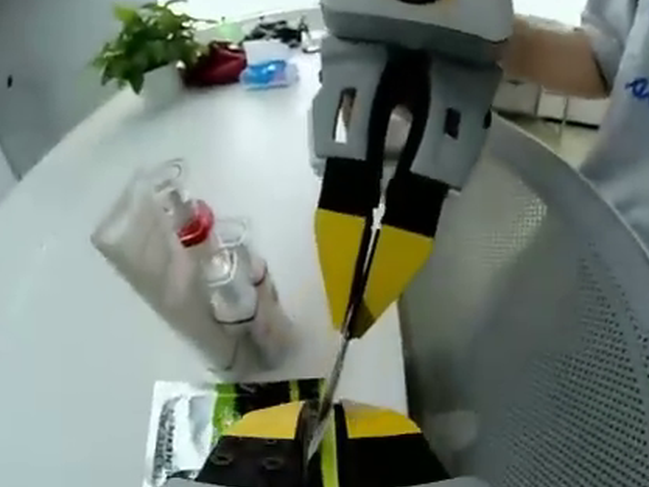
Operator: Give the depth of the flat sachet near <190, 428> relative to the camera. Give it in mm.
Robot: about 222 millimetres
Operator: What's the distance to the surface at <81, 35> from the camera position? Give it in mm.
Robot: about 1601 millimetres
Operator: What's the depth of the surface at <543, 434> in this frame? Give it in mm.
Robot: about 145 millimetres
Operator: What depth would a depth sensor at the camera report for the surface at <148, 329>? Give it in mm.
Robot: about 300 millimetres
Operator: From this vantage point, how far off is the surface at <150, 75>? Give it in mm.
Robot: about 776 millimetres
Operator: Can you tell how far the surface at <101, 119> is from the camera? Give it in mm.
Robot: about 999 millimetres
